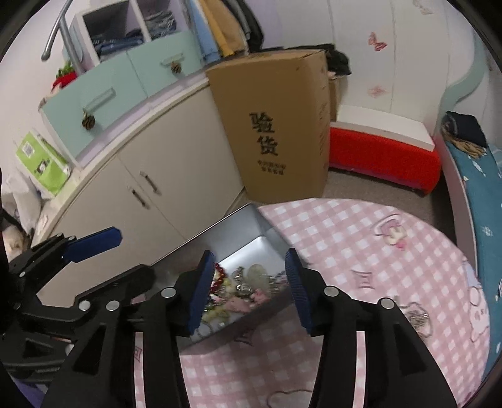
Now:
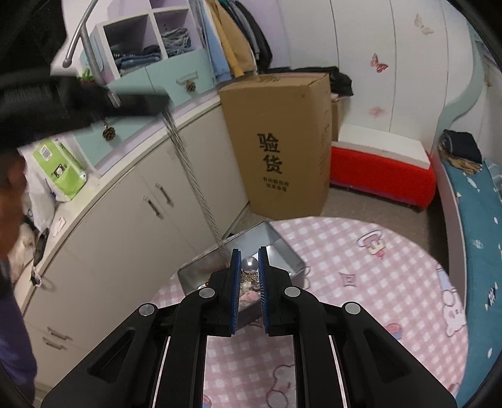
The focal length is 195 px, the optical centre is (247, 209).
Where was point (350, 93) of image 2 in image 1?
[348, 72]
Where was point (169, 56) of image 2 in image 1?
[153, 38]
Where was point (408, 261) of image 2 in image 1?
[433, 253]
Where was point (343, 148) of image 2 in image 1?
[343, 129]
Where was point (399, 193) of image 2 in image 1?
[403, 176]
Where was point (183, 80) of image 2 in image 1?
[167, 61]
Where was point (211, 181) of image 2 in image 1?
[202, 166]
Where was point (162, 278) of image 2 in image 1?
hidden
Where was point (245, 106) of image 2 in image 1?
[235, 84]
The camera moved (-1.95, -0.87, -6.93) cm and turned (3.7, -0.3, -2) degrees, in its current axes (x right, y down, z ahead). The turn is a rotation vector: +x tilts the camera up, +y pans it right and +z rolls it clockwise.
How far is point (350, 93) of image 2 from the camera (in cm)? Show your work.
In image 1: (348, 72)
Lens distortion: too large to triangulate
Depth ≈ 90.6 cm
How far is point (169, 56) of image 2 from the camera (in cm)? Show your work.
In image 1: (153, 38)
Lens distortion: too large to triangulate
Depth ≈ 61.4 cm
